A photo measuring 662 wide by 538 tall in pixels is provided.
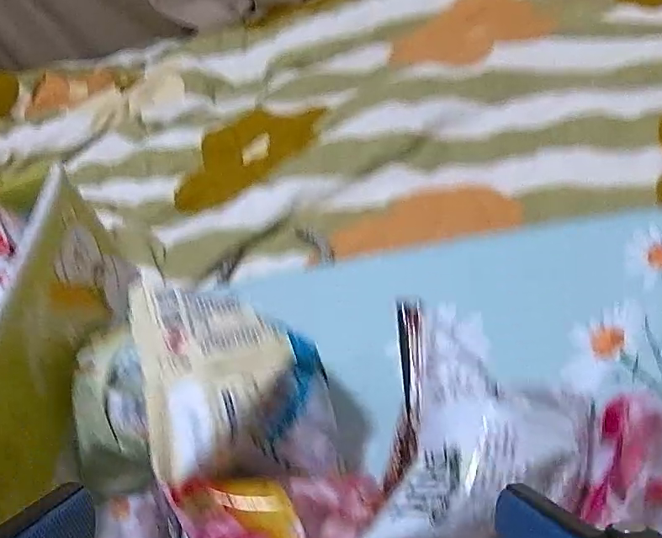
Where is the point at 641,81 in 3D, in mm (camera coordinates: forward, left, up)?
(736, -412, 258)

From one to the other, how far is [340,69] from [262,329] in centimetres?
77.1

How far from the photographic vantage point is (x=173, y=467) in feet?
0.786

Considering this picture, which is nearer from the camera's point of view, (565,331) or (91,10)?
(565,331)

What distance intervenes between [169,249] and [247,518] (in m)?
0.607

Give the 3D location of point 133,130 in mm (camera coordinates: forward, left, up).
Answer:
(1062, 347, 254)

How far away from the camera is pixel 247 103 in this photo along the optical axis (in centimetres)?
105.8

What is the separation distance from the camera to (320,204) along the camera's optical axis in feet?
2.503

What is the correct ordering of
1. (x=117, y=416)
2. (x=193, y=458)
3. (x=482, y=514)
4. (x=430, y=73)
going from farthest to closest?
1. (x=430, y=73)
2. (x=117, y=416)
3. (x=193, y=458)
4. (x=482, y=514)

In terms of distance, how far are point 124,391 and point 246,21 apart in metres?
1.111

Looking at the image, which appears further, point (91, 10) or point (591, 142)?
point (91, 10)

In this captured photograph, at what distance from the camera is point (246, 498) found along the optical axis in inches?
9.24

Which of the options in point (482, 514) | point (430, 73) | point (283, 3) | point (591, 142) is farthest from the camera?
point (283, 3)

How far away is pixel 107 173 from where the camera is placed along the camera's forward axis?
3.304 ft

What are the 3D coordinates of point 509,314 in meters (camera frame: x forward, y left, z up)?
(0.350, -0.103, -0.024)

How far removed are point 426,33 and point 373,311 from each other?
72.1cm

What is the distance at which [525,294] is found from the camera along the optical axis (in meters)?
0.357

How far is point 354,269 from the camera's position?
41.4cm

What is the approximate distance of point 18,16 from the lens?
1373mm

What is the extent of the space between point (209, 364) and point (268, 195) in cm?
52.5

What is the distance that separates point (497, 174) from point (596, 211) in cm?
13.6

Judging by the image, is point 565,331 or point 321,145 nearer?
point 565,331

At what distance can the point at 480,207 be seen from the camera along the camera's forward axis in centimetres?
68.3
